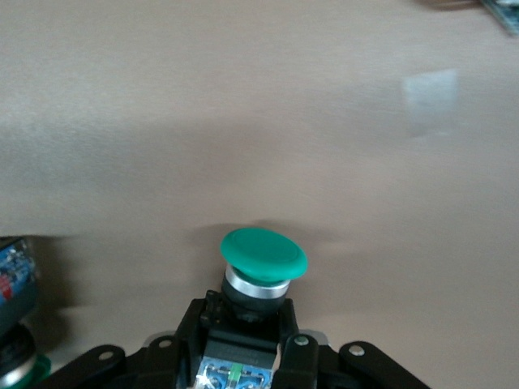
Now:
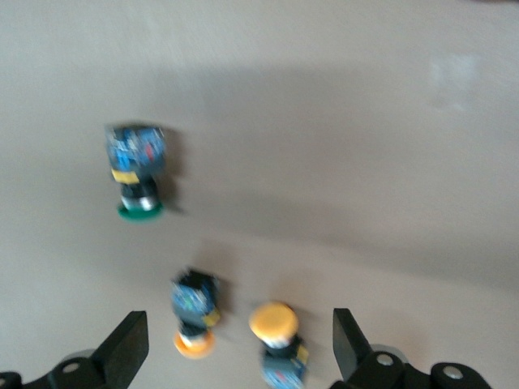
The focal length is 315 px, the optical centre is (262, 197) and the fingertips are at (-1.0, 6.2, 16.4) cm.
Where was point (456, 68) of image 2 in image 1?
[428, 87]
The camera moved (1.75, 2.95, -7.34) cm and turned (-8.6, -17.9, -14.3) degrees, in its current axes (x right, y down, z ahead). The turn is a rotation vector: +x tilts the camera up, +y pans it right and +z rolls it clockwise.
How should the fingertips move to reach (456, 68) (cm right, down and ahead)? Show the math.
Same point in image 1: (428, 87)
Lens distortion: small
Without the rotation = (428, 87) rotated by (8.6, 17.9, 14.3) degrees = (645, 66)
Parallax in x = 645 - 456 = 189 px
Pixels from centre = 645 - 262 = 383 px
Depth = (focal length · move right - pixels from centre · move ahead) / parallax = (315 · 1.75 - 383 · (-7.34)) / 189 = (551.25 - (-2811.22)) / 189 = 3362.47 / 189 = 17.8 cm
Right of the camera ≈ 11.1 cm
Down from the camera ≈ -7.4 cm
Offset = (right, down, depth) - fingertips = (11.1, -7.4, 17.8) - (-1.0, 6.2, 16.4) = (12.1, -13.6, 1.4) cm
If I closed now, would that point be between the fingertips? no
